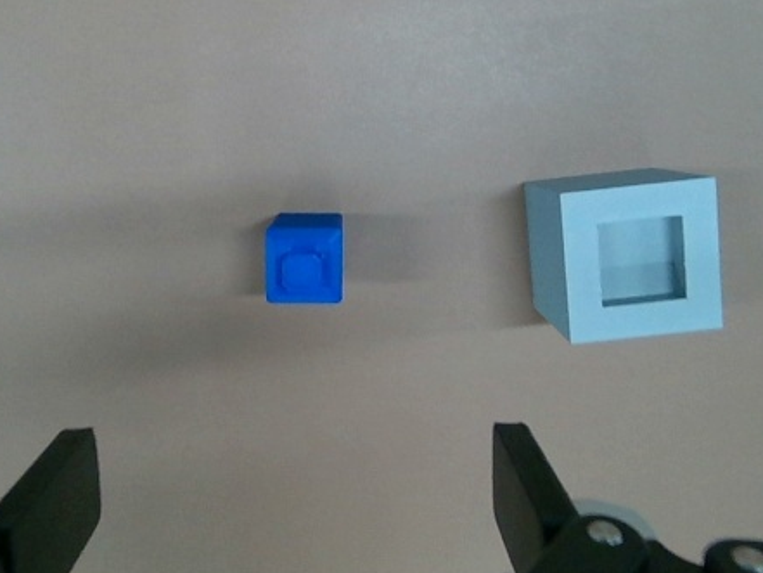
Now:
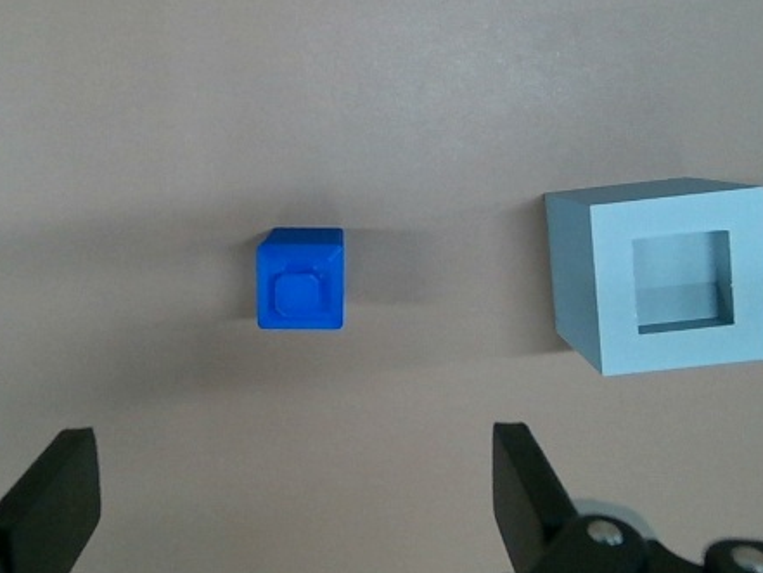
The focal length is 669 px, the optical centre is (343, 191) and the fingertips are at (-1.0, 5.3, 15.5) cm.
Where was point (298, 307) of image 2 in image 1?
[302, 283]
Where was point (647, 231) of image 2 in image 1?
[611, 216]
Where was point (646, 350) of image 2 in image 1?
[609, 321]
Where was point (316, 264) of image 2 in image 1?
[318, 245]
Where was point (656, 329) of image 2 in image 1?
[618, 303]
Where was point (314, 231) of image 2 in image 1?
[316, 216]
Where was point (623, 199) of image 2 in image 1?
[589, 188]
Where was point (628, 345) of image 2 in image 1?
[594, 317]
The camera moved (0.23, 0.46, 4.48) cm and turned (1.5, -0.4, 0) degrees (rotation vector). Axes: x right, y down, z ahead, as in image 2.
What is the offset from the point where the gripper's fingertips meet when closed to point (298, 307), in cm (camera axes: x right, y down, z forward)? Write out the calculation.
Match in image 1: (302, 283)
Lens distortion: small, but the parallax is too slight for a reliable depth
Estimated depth ≈ 34.2 cm
Right of the camera = (x − centre x) × depth / focal length = (298 − 343) × 34.2 / 669 = -2.3 cm
Down from the camera = (y − centre y) × depth / focal length = (307 − 191) × 34.2 / 669 = 5.9 cm
From the fingertips = (right, down, depth) − fingertips = (-2.3, 5.9, 34.2) − (-1.0, 5.3, 15.5) = (-1.3, 0.6, 18.7) cm
Between the fingers? no
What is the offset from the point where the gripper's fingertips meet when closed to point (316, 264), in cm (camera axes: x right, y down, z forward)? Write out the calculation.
Match in image 1: (318, 245)
Lens distortion: small
Corrected for the turn = (318, 245) rotated by (-1.5, 0.4, 0) degrees = (323, 263)
Shift in x = 323 − 316 = 7 px, too small to triangulate
Estimated depth ≈ 34.7 cm
Right of the camera = (x − centre x) × depth / focal length = (316 − 343) × 34.7 / 669 = -1.4 cm
Down from the camera = (y − centre y) × depth / focal length = (264 − 191) × 34.7 / 669 = 3.8 cm
From the fingertips = (right, down, depth) − fingertips = (-1.4, 3.8, 34.7) − (-1.0, 5.3, 15.5) = (-0.4, -1.5, 19.2) cm
Between the fingers? no
